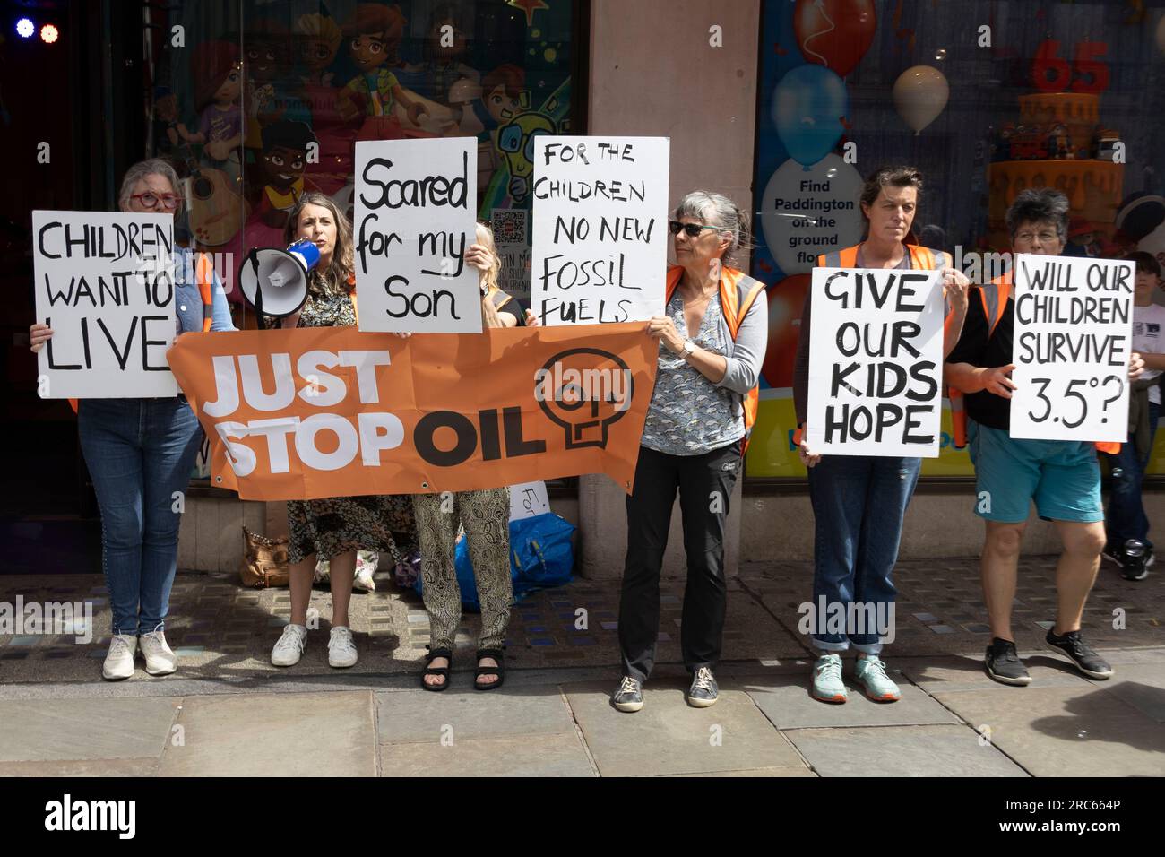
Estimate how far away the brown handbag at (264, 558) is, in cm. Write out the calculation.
Endpoints: (257, 532), (257, 589)
Physical span ≈ 29.9 cm
Apparent span = 589 - 532 = 57 px
Focal length ≈ 1190 px
Depth = focal length * physical span / apparent span = 1190 * 29.9 / 57 = 624.2 cm
